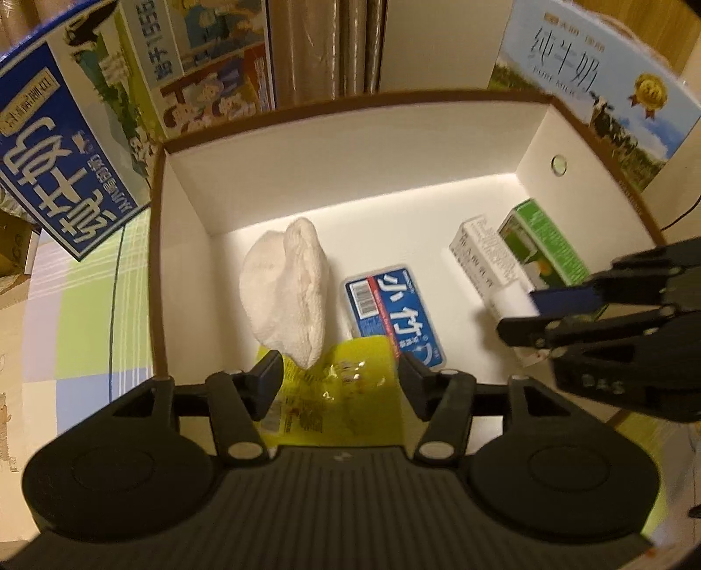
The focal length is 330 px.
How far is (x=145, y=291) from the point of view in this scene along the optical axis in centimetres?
25.7

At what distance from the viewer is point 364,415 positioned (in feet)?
0.65

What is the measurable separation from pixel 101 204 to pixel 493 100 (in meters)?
0.37

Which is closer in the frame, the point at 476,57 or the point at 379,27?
the point at 476,57

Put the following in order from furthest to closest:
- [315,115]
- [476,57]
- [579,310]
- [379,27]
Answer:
[379,27] → [476,57] → [315,115] → [579,310]

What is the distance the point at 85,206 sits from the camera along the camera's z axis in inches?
9.12

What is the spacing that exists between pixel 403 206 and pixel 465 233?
0.07 metres

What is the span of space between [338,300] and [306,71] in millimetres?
1235

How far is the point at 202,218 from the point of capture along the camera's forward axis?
0.25 m

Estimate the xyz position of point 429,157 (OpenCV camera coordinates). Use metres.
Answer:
(0.078, -0.107, 0.270)

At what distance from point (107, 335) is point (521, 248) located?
36.9 cm

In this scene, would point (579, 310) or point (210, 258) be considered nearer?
point (579, 310)

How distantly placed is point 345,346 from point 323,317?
44 millimetres

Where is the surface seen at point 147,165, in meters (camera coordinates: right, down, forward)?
(-0.186, -0.107, 0.260)

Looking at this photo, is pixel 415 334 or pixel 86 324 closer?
pixel 415 334

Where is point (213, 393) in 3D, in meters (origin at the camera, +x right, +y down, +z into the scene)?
(-0.037, 0.034, 0.086)

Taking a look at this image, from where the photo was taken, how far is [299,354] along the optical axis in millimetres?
178

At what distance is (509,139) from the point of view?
271 millimetres

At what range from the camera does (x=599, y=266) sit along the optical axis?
239mm

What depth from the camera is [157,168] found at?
0.17 m

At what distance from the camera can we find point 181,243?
0.19 meters

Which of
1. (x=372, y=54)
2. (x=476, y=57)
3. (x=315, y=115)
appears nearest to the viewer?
(x=315, y=115)

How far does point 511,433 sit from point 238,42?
0.33 meters
